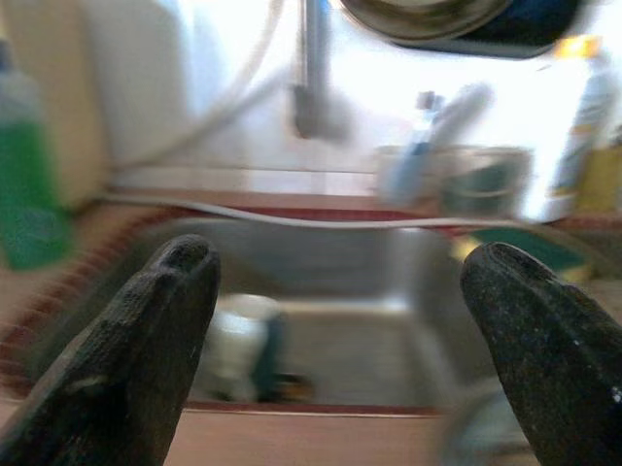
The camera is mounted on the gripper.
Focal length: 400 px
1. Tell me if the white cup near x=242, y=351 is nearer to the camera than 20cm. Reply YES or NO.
NO
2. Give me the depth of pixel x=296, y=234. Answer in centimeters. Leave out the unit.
52.6
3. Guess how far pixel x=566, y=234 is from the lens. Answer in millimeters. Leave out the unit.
539
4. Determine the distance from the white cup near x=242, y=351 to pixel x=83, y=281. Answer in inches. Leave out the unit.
6.7
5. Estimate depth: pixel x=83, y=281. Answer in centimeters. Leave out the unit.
35.8
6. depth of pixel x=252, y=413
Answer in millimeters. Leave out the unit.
225
